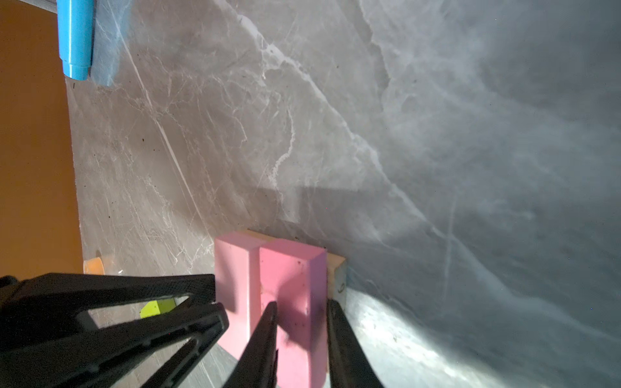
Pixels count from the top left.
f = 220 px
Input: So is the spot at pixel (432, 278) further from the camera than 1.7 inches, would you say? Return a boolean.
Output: true
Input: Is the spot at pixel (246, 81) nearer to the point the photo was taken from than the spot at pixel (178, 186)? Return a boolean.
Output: true
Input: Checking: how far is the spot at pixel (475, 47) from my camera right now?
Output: approx. 2.9 inches
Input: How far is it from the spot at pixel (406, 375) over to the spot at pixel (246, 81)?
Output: approx. 6.6 inches
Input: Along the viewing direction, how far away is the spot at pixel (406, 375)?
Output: approx. 3.8 inches
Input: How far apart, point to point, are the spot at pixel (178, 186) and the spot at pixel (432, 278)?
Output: approx. 8.1 inches
